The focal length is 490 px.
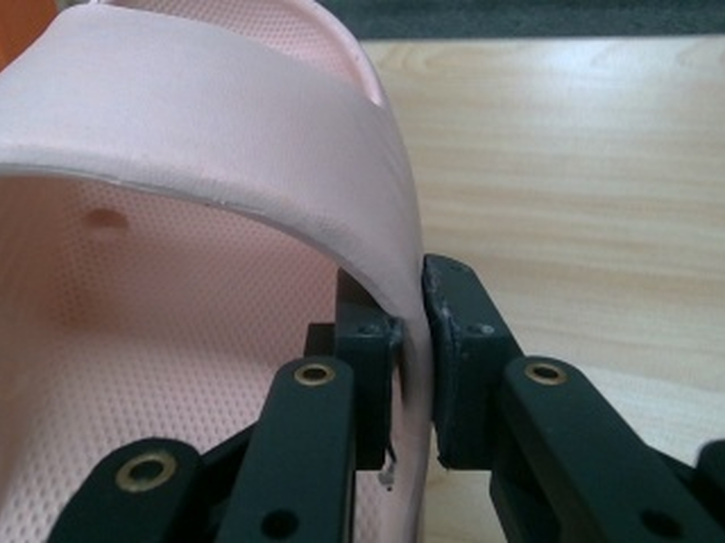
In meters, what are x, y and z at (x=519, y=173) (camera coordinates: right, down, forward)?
(0.081, -0.051, 0.253)

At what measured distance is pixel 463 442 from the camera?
0.080m

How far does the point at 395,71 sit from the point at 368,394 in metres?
0.270

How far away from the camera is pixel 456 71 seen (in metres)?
0.294

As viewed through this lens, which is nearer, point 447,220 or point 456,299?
point 456,299

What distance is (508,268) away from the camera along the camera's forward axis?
0.763 ft

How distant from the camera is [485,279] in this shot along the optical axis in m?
0.233

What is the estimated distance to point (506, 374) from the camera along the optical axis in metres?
0.073

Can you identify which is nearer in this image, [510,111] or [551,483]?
[551,483]

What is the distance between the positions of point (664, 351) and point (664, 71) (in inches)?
6.18

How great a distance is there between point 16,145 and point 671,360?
22.6 centimetres

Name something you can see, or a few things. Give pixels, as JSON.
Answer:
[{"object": "strap", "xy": [166, 125]}]

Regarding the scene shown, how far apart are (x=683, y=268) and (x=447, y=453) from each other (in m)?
0.186

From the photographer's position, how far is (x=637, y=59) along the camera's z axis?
26.9cm

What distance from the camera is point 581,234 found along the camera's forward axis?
0.761 ft

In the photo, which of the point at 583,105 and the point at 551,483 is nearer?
the point at 551,483

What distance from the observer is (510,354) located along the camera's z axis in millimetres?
78

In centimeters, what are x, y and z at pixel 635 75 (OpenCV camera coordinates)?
(14.8, -10.6, 26.5)
